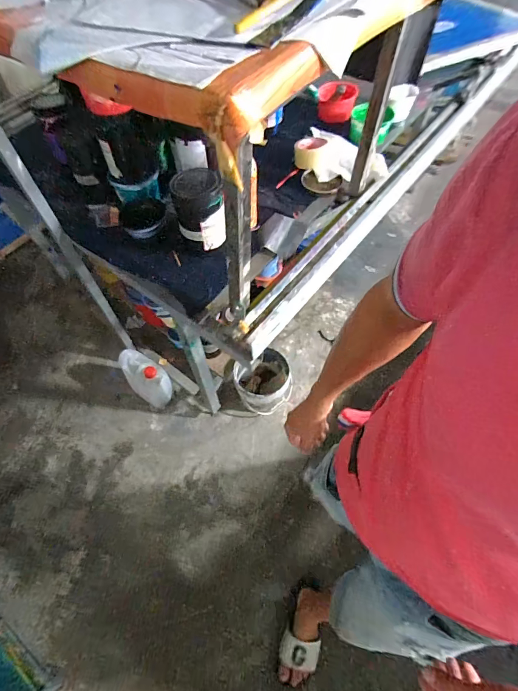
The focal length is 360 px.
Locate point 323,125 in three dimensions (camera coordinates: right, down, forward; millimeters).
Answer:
(174, -619, 1027)

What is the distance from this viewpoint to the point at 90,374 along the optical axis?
146.1cm

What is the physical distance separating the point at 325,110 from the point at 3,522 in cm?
170.2

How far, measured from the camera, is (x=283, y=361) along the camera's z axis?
4.581 ft

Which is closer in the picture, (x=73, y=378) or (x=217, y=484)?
(x=217, y=484)

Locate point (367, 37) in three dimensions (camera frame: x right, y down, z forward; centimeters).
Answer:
(14.8, -43.4, 51.9)

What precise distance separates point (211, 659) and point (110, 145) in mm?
1407

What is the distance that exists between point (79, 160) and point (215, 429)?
0.988m

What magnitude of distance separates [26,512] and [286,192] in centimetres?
138.1

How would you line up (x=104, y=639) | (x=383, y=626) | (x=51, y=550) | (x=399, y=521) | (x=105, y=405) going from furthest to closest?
(x=105, y=405) → (x=51, y=550) → (x=104, y=639) → (x=383, y=626) → (x=399, y=521)

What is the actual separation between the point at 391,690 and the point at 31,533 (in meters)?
1.200

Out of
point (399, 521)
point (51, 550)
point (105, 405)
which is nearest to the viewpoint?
point (399, 521)

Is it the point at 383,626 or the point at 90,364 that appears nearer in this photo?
the point at 383,626

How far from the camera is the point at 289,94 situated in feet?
1.474

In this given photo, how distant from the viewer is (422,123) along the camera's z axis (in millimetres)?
1036

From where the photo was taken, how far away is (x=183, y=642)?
107.1 cm

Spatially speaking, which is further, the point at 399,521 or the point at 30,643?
the point at 30,643

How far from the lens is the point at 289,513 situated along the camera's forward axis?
1257 mm

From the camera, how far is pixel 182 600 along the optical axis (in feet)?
3.697

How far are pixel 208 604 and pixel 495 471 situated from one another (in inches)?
46.82

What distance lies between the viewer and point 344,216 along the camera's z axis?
83.2 centimetres

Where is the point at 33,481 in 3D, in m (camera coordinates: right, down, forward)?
(-0.854, 0.512, 1.270)

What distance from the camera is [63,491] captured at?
1.256 metres
